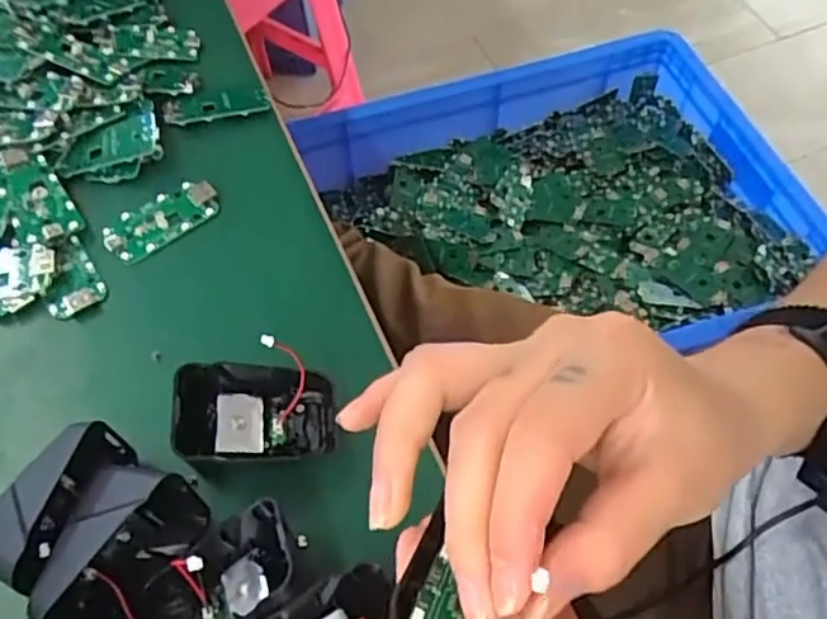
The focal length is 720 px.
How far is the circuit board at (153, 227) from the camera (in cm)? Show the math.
Edge pixels: (107, 250), (215, 189)
Actual size ≈ 6.9 cm
Apparent size = √((215 − 107)² + (250 − 189)²) = 124 px
Distance from the camera = focal length × actual size ÷ apparent size = 720 × 6.9 ÷ 124 = 40.1 cm
